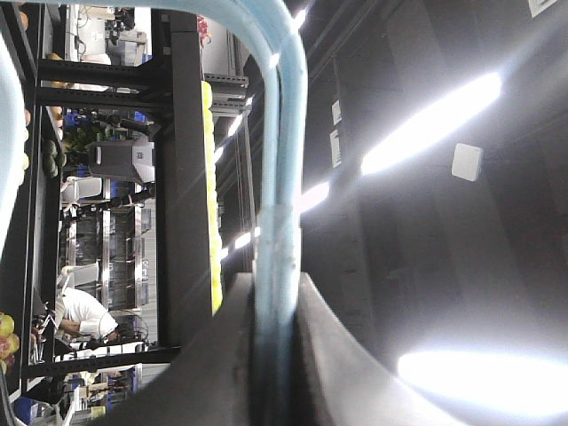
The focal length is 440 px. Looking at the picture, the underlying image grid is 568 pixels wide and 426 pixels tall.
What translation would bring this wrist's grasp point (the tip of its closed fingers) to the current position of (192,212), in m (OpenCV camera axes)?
(-0.272, 0.033, 1.334)

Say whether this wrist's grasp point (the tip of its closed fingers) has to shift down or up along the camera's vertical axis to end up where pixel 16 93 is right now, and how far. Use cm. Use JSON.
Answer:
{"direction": "up", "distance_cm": 8.1}

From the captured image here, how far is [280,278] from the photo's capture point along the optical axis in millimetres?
106

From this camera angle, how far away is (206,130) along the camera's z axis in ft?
5.034

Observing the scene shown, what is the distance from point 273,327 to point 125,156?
3038 millimetres

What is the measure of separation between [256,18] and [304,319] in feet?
0.222

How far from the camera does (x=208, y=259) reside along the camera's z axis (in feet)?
4.705

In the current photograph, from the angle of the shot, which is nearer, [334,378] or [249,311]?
[334,378]

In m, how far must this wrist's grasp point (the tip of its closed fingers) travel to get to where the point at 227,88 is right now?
2.017

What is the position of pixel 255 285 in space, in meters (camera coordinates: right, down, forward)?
(-0.005, 0.022, 0.107)

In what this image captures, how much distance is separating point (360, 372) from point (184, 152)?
1452 mm

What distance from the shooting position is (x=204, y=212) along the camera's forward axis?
4.802 feet

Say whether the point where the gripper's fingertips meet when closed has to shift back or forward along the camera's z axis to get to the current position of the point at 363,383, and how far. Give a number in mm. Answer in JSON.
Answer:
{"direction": "back", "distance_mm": 50}

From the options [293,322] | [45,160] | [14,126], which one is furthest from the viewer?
[45,160]

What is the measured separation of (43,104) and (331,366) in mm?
1964

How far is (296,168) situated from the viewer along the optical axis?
0.352 ft

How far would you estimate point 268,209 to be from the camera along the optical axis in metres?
0.103

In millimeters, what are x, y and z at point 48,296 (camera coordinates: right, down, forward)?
(-1124, 516, 2201)

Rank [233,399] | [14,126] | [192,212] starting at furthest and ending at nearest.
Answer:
[192,212]
[14,126]
[233,399]

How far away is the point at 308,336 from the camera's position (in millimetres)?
85

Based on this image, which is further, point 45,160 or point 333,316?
point 45,160

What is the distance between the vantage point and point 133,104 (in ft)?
6.095

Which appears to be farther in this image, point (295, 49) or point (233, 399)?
point (295, 49)

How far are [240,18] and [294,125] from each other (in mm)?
29

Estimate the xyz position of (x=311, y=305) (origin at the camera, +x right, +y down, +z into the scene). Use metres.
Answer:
(0.008, 0.025, 0.097)

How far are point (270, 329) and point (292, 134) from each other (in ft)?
0.149

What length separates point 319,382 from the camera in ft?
0.229
